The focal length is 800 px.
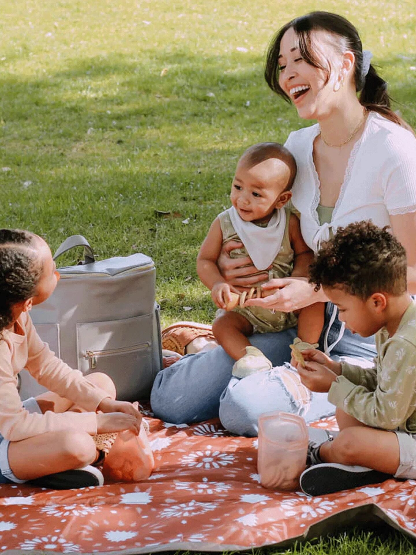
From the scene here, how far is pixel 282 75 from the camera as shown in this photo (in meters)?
3.23

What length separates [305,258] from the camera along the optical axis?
3.41 meters

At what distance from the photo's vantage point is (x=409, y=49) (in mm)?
10672

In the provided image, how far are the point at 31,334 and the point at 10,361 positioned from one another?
19 cm

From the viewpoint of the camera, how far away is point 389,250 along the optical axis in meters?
2.52

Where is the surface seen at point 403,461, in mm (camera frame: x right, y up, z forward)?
(627, -590, 2572)

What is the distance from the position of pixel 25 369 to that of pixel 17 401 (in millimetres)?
437

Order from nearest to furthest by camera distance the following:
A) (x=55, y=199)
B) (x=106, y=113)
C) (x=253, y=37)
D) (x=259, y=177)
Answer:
(x=259, y=177), (x=55, y=199), (x=106, y=113), (x=253, y=37)

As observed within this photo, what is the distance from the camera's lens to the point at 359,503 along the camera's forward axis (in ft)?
8.04

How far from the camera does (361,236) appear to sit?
2.55 m

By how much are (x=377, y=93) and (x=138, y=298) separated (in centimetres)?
132

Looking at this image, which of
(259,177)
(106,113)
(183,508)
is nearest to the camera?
(183,508)

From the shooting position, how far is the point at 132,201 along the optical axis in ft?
21.1

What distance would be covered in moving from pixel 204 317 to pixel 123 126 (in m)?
4.52

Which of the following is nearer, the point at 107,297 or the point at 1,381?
the point at 1,381

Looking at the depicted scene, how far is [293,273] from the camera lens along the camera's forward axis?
11.1 feet

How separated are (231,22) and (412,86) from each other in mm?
3987

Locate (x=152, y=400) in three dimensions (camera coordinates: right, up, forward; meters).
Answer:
(-0.24, -0.52, 3.43)

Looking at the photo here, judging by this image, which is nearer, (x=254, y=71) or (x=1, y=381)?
(x=1, y=381)

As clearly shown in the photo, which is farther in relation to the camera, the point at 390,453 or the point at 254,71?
the point at 254,71

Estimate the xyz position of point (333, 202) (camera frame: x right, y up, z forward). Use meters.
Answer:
(0.52, 0.31, 3.31)

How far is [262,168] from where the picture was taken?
3295mm

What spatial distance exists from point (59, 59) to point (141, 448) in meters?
8.88
